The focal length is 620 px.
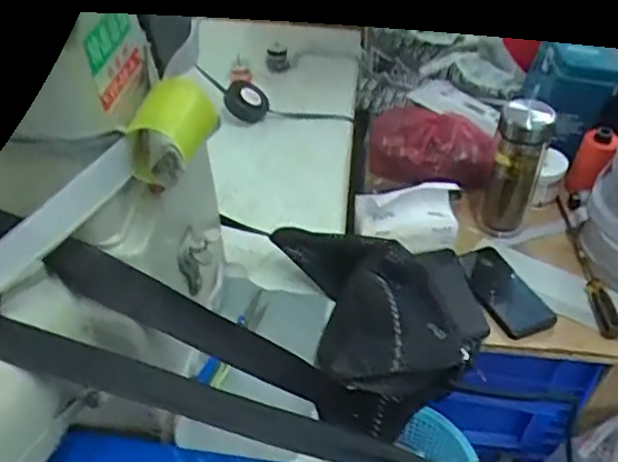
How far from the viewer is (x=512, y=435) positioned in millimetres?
1025

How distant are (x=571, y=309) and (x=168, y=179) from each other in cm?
70.0

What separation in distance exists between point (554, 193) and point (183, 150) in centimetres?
90.5

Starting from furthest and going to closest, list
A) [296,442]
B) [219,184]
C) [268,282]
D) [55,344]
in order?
[219,184], [268,282], [296,442], [55,344]

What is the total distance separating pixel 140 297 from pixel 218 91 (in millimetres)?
458

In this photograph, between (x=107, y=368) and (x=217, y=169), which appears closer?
(x=107, y=368)

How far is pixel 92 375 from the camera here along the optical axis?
1.058 feet

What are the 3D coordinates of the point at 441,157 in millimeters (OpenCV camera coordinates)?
(231, -128, 1076)

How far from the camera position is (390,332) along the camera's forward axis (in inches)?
17.32

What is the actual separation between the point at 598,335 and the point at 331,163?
1.495ft

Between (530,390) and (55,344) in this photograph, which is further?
(530,390)

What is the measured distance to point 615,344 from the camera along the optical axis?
2.696 feet

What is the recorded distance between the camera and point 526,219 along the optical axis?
1016 mm

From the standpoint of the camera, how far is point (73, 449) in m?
0.379

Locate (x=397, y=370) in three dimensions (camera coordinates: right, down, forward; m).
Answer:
(0.058, 0.092, 0.408)

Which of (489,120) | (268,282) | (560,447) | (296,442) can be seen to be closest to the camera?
(296,442)

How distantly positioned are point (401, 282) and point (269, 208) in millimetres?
196

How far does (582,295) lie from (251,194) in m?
0.526

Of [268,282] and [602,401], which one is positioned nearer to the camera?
[268,282]

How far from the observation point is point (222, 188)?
0.666m

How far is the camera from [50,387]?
0.317 m

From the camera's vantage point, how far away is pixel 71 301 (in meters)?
0.341

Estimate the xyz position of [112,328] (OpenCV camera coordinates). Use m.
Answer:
(-0.111, 0.055, 0.351)
